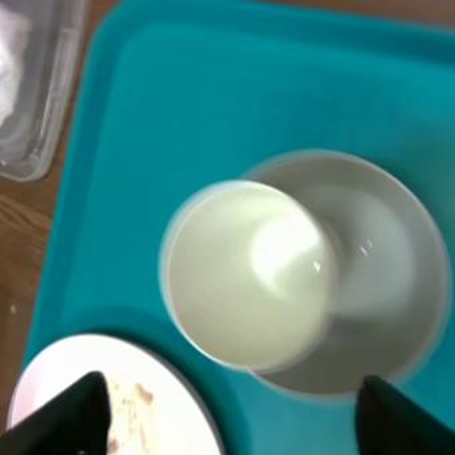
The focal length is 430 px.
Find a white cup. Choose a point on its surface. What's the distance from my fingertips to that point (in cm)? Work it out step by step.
Where the fingertips would meet: pixel (230, 397), depth: about 9.5 cm
White cup: pixel (248, 258), depth: about 17.6 cm
Ahead = object depth - fingertip depth = 17.6 - 9.5 = 8.1 cm
Right of the fingertips: about 0.7 cm
Down from the fingertips: about -2.7 cm
Straight-line distance = sqrt(ahead^2 + right^2 + down^2) = sqrt(8.1^2 + 0.7^2 + (-2.7)^2) = 8.6 cm
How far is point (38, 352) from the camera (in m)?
0.335
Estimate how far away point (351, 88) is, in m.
0.242
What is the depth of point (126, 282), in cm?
30.6
